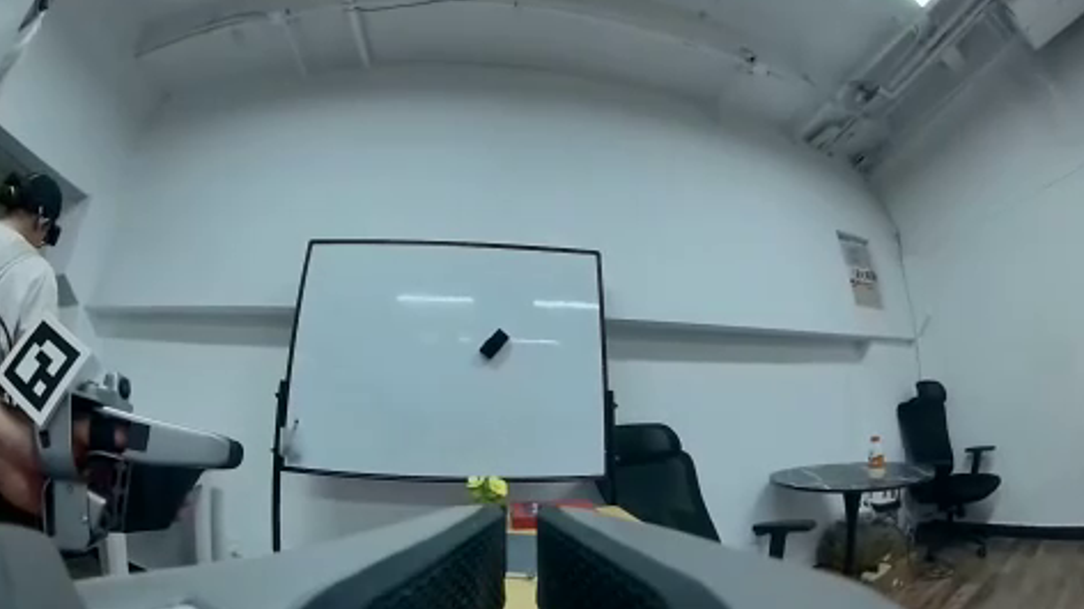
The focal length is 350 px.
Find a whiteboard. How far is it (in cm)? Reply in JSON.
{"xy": [453, 359], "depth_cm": 124.3}
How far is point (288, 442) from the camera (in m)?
1.084
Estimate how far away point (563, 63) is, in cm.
184.5
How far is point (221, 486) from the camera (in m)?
1.252
